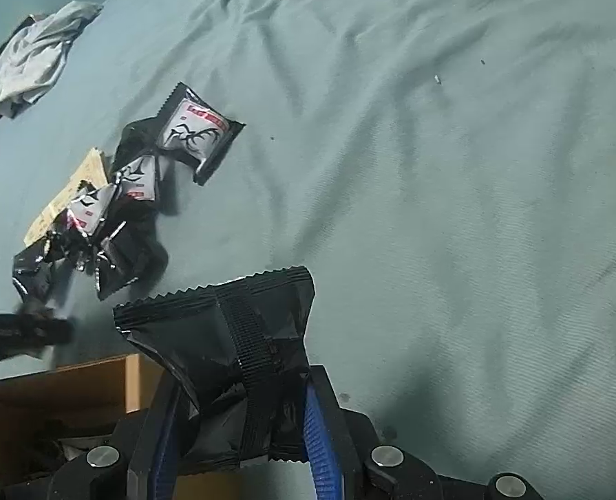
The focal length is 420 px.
Between the teal bed sheet at pixel (519, 147) and point (40, 87), the lens is nearest to the teal bed sheet at pixel (519, 147).
Between point (5, 494) and the snack packets at pixel (200, 131), the lens is nearest to point (5, 494).
Between point (455, 386) and point (125, 277), the lens is nearest to point (455, 386).
Between point (228, 218) and point (64, 152), the lens is nearest to point (228, 218).
